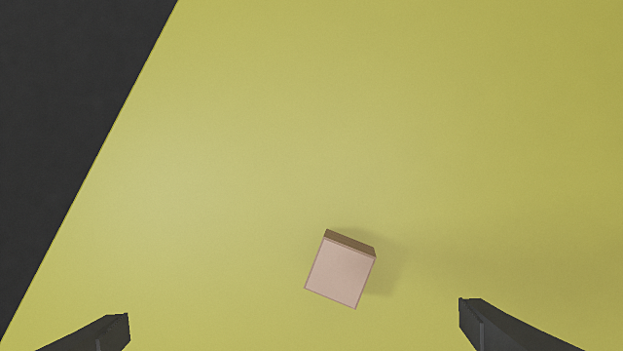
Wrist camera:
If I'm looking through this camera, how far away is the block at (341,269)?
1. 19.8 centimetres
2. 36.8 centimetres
1.
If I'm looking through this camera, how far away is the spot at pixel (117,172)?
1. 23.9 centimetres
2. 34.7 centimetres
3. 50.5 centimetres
1.
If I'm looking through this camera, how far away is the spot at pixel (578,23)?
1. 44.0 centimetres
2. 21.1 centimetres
2.
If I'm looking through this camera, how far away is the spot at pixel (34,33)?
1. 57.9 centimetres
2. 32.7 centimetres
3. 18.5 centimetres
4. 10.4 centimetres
1.
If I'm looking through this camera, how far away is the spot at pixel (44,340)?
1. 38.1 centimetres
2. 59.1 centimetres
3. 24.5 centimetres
3.
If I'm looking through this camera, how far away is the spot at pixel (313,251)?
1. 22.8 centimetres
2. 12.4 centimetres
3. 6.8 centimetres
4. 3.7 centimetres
1.
